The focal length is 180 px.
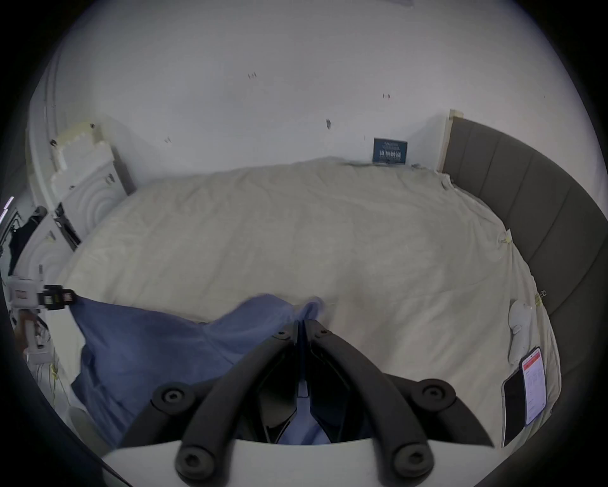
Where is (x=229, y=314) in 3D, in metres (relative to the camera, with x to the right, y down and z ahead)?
(-0.122, 0.116, 0.265)

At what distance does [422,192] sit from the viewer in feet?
1.645

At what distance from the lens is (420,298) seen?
0.843 feet

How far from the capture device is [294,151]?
831mm

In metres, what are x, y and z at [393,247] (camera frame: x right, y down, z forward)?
(0.184, 0.008, 0.345)

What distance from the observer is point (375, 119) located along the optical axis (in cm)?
66.7

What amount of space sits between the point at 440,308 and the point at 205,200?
0.749 m

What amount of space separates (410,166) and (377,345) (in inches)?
32.60

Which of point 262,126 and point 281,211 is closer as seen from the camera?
point 281,211

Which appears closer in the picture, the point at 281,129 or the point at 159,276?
the point at 159,276

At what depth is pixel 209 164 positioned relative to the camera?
0.908 m

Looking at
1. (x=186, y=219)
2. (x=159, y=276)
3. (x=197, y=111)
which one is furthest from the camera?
(x=197, y=111)

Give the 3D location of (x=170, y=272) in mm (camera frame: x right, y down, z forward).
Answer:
(-312, 67, 342)

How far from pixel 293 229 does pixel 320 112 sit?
0.642m

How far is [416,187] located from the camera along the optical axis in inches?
21.06

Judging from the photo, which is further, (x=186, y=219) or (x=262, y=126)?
(x=262, y=126)

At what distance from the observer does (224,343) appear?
0.224 metres

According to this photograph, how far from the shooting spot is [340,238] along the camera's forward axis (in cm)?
37.9

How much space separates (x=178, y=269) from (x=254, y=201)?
29.8cm

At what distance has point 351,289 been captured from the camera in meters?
0.291

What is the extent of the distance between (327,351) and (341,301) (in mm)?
216

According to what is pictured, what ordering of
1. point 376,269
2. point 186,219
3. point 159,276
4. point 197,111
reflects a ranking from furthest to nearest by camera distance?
point 197,111 > point 186,219 > point 159,276 > point 376,269

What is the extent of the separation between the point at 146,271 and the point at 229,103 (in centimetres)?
83.7
